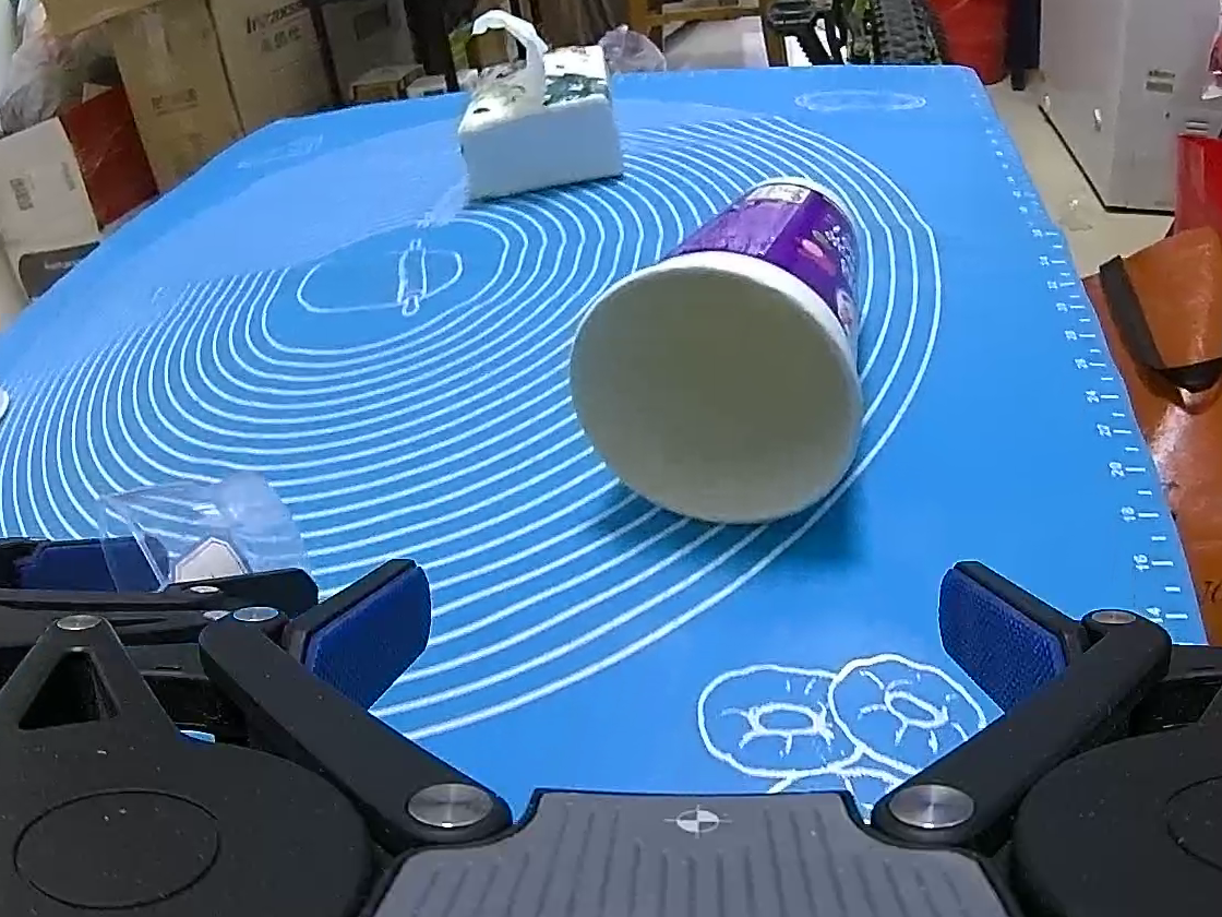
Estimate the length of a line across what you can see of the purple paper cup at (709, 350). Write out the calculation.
Actual span: about 7.6 cm
Endpoints: (572, 354), (856, 347)
Apparent span = sqrt((856 - 572)^2 + (354 - 347)^2) = 284 px
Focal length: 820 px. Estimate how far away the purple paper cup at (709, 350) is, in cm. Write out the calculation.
Depth = focal length * actual span / apparent span = 820 * 7.6 / 284 = 21.9 cm
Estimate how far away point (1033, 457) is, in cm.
24.6
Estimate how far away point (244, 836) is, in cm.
4.7
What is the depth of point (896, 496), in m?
0.241
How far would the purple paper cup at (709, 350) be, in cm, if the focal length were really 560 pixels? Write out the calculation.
Depth = focal length * actual span / apparent span = 560 * 7.6 / 284 = 15.0 cm
